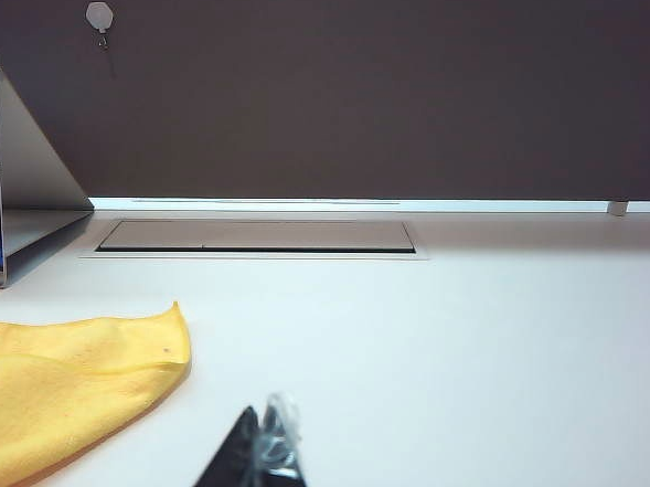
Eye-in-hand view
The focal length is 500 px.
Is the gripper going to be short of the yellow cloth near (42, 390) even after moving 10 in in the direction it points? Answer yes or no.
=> no
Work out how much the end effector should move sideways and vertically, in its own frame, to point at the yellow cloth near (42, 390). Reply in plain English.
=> The alignment correction needed for the yellow cloth near (42, 390) in gripper coordinates is 6.8 in to the left and 7.4 in down.
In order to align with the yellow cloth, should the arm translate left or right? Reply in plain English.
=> Horizontally, the yellow cloth is offset from the gripper to the left.
